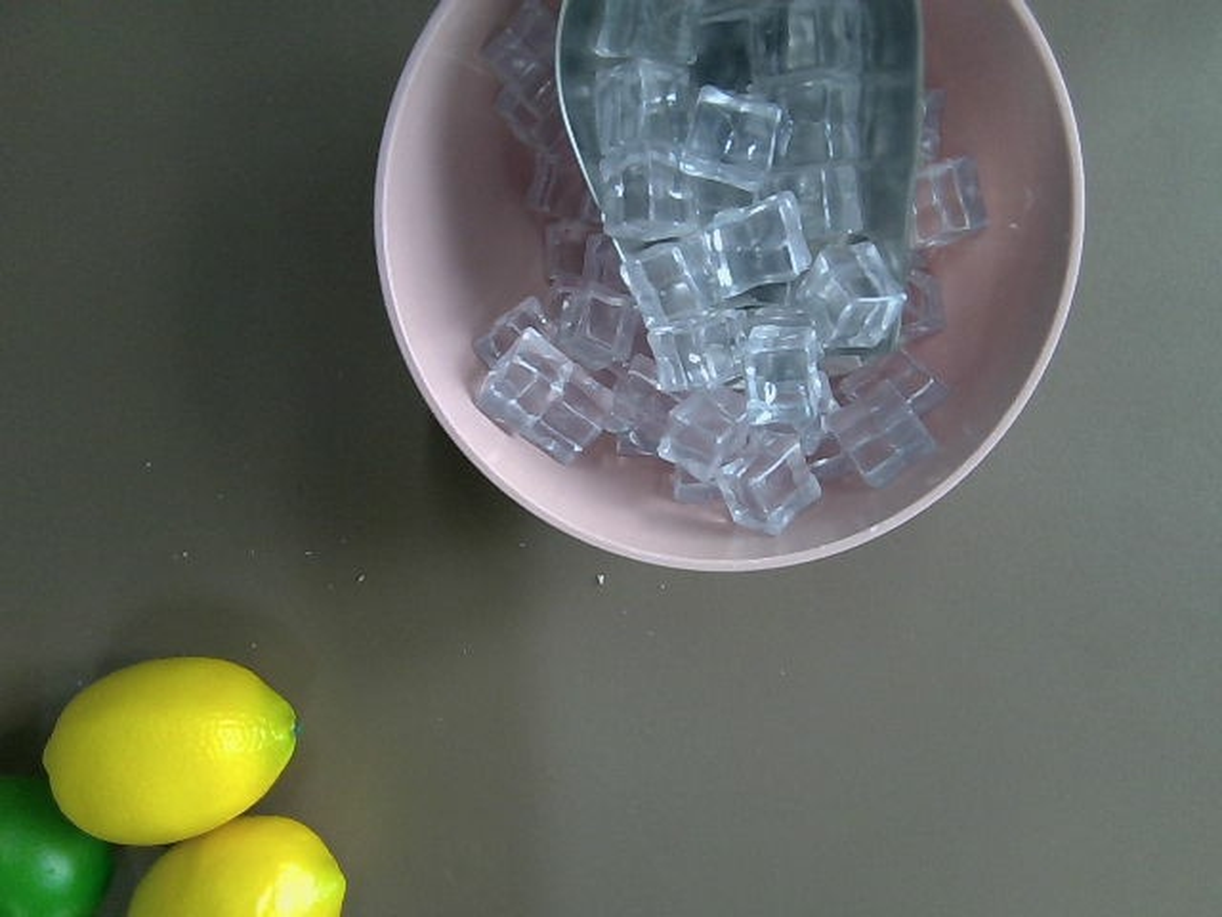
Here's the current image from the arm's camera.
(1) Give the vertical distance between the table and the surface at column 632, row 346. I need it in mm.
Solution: roughly 58 millimeters
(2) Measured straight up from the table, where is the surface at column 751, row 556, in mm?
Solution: roughly 94 millimeters
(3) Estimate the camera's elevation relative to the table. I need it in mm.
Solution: roughly 355 millimeters
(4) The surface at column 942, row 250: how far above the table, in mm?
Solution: roughly 42 millimeters
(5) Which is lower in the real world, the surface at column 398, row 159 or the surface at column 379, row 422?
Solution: the surface at column 379, row 422
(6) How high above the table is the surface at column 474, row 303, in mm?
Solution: roughly 49 millimeters
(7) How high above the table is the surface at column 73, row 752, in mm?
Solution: roughly 59 millimeters
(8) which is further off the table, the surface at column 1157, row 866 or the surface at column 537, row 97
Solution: the surface at column 537, row 97
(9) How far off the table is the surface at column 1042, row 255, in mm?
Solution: roughly 82 millimeters
